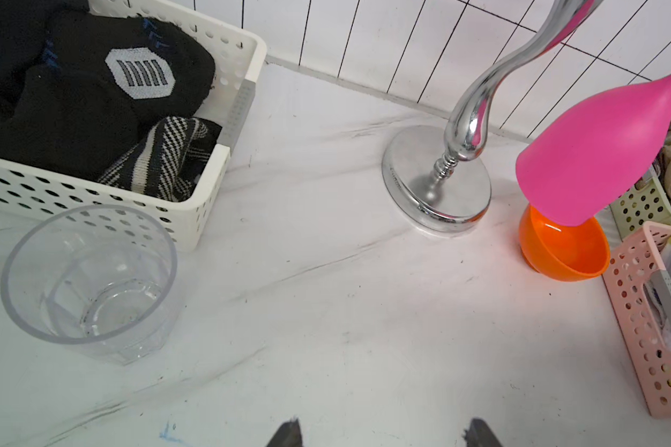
From the camera's view, does the plain black fabric sock at [109, 47] add to the count of things on the gripper's left side?
Answer:
Yes
To bring the plain black fabric sock at [109, 47] and the gripper together by moving only the gripper, which way should it go in the camera view: left or right?
Answer:
Left
